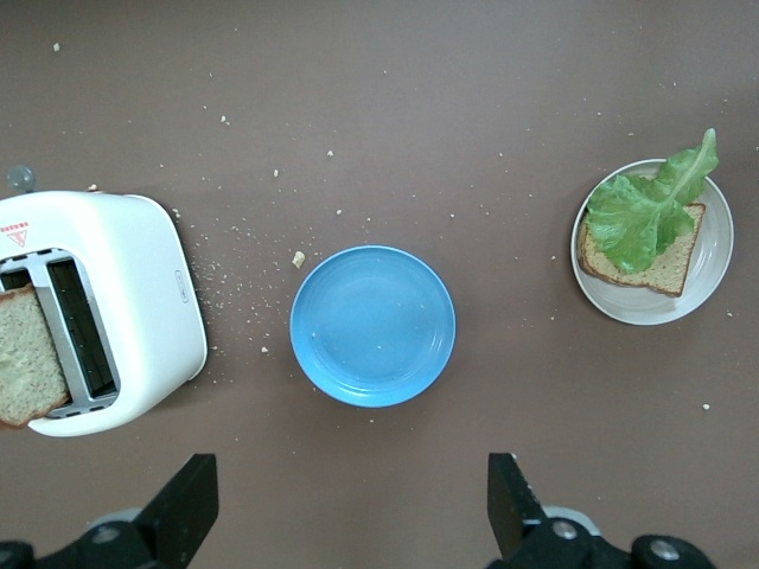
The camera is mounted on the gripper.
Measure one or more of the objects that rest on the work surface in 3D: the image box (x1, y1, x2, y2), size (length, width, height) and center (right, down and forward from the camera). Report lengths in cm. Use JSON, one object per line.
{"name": "blue plate", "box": [291, 245, 455, 408], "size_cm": [19.2, 19.2, 1.8], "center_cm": [-0.8, 5.1, 56.4]}

